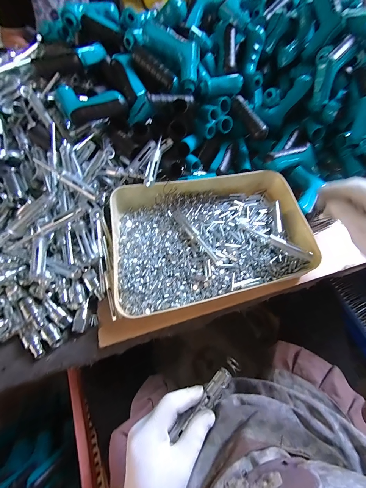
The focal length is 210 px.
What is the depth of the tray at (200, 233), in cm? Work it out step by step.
Opposite edges: (112, 267), (316, 244)
Actual size ≈ 35.8 cm
Size in the image = √((316 - 112)² + (267 - 244)²) = 205 px
Distance from the camera = focal length × actual size / size in the image = 210 × 35.8 / 205 = 36.7 cm
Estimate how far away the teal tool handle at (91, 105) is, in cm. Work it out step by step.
Opposite edges: (54, 99), (128, 107)
Actual size ≈ 14.2 cm
Size in the image = √((128 - 54)² + (107 - 99)²) = 74 px
Distance from the camera = focal length × actual size / size in the image = 210 × 14.2 / 74 = 40.3 cm
